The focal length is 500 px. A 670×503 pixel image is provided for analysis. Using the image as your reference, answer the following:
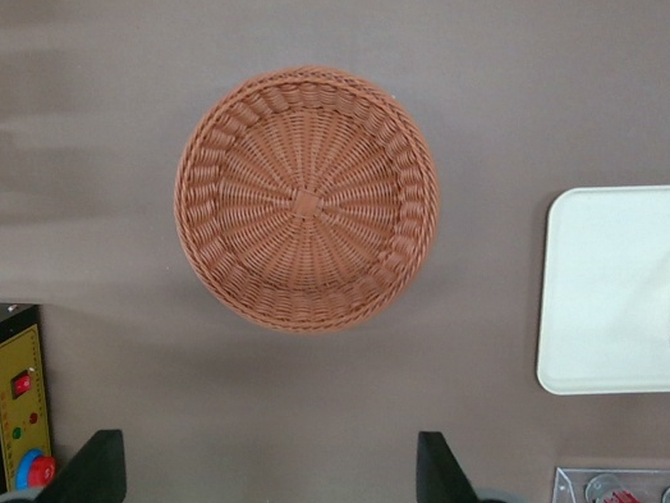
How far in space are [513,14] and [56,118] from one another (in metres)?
0.542

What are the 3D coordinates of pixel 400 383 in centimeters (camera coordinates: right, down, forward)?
(8.7, 17.4, 65.1)

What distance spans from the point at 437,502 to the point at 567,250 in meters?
0.570

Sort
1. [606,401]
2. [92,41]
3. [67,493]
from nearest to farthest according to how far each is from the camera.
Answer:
[67,493] → [92,41] → [606,401]

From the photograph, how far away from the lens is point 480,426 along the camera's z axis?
2.181 feet

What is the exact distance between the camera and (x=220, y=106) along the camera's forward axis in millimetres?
530

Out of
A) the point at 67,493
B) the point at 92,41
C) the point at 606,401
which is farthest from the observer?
the point at 606,401

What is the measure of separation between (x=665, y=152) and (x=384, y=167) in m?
0.335

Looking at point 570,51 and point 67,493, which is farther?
point 570,51

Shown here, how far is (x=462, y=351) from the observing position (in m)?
0.646

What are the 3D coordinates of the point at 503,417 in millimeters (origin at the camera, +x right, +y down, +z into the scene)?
(225, 224, 663)

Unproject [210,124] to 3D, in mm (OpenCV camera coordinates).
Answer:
(-135, -136, 537)

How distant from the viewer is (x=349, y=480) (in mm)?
674

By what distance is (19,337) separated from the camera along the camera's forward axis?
569 millimetres

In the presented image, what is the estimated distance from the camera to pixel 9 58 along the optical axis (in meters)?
0.570

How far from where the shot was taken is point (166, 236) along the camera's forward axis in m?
0.609

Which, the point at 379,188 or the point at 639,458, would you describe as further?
the point at 639,458

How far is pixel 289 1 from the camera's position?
0.570 meters

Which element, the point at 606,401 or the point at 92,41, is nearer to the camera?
the point at 92,41

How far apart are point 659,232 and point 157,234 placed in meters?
0.616

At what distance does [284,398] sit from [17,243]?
0.395m

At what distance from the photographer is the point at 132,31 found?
1.869ft

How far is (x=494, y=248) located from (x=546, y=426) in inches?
10.19
